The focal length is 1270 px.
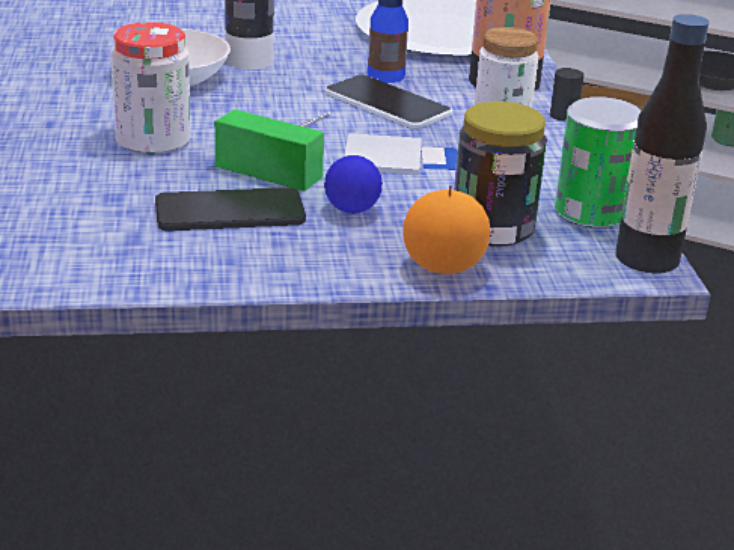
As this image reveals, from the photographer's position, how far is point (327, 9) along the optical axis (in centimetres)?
176.5

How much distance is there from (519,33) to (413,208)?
334 millimetres

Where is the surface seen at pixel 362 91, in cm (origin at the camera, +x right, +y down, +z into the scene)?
(-0.5, -21.6, 149.3)

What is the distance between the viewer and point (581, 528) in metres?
1.896

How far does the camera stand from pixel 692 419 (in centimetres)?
214.6

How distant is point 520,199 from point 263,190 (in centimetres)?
26.0

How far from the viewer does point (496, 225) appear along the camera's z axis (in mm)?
1180

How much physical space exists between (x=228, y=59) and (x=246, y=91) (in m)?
0.087

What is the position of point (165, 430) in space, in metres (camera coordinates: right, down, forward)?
(-0.327, 0.251, 2.051)

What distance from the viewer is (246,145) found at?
128.5 centimetres

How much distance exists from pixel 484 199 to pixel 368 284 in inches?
5.46

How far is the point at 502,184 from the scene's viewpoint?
1158 mm

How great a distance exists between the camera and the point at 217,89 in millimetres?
1497

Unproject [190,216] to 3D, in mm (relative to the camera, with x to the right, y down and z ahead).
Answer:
(-167, -56, 1204)

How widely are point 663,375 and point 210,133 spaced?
3.809ft

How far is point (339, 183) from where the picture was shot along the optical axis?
47.55 inches

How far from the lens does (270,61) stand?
157.0cm
